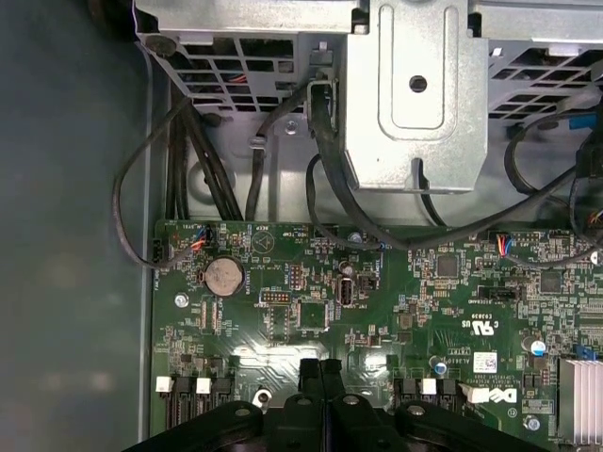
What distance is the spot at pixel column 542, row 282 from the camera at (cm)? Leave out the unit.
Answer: 20.5
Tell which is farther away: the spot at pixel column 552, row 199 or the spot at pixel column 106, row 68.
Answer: spot at pixel column 552, row 199
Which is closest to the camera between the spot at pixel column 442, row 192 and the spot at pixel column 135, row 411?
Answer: spot at pixel column 442, row 192
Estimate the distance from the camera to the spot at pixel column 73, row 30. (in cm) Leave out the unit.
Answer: 13.2
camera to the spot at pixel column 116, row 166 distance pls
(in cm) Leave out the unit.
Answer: 16.6
